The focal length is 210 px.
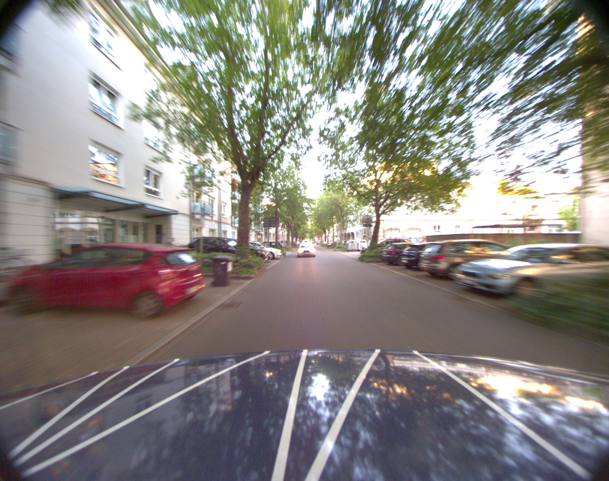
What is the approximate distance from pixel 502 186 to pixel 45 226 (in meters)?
17.2

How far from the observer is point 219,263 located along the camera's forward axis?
7.19m

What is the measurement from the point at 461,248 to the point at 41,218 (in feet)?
49.1

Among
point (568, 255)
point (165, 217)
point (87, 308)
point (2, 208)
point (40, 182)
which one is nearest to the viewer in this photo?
point (87, 308)

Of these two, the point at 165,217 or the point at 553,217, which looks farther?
the point at 553,217

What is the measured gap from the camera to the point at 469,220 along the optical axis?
32.3 metres

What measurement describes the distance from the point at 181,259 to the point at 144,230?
1139 centimetres

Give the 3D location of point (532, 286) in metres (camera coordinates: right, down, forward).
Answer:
(5.77, 1.11, 5.44)

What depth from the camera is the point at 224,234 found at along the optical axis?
78.1ft

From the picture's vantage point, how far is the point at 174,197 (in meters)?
14.4

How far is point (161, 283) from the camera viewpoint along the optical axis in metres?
4.22

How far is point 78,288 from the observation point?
4.12 metres

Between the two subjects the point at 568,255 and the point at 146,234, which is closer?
the point at 568,255

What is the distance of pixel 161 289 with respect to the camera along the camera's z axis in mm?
4259

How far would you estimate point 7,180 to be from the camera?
18.7 ft

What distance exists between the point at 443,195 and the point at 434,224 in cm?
2572

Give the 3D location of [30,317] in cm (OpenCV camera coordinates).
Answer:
(-535, 144, 415)

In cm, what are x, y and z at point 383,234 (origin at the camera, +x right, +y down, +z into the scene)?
(1181, -120, 3242)

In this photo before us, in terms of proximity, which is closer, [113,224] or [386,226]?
[113,224]

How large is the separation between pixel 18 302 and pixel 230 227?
21.2 meters

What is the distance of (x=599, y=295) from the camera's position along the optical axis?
4.30 meters

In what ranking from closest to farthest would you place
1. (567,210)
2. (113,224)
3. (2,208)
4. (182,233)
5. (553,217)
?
(2,208), (113,224), (182,233), (567,210), (553,217)

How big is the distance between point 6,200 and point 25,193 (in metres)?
0.53
